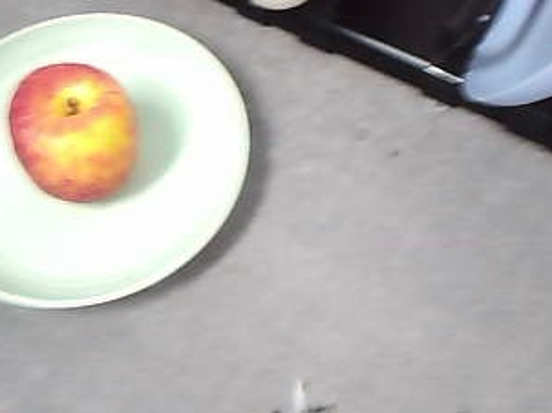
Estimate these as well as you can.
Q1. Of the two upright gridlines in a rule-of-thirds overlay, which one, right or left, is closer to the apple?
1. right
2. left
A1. 2. left

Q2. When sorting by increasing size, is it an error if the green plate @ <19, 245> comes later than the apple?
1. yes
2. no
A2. 2. no

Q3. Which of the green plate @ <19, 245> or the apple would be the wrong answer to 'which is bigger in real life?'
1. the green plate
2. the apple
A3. 2. the apple

